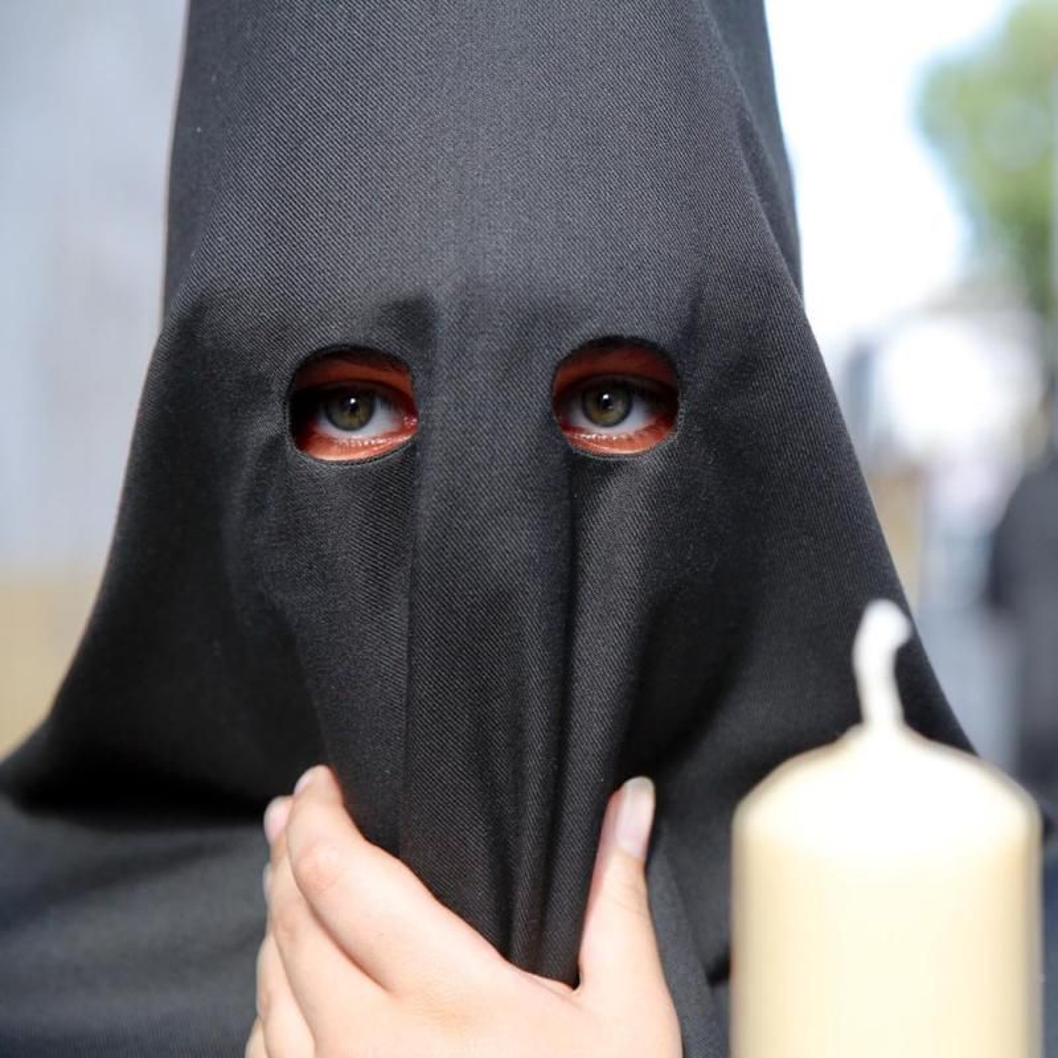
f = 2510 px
<question>For the spot at pixel (684, 724) and the candle wick at (880, 663), how much farther from the camera is the first?</question>
<answer>roughly 5.4 in</answer>
<question>Estimate, in the real 3D scene, the distance from the candle wick at (880, 663) to the spot at pixel (369, 591).</question>
<answer>roughly 6.4 in</answer>
<question>Checking: how far is the spot at pixel (369, 591) from my camera right now?</question>
<answer>roughly 24.5 in</answer>
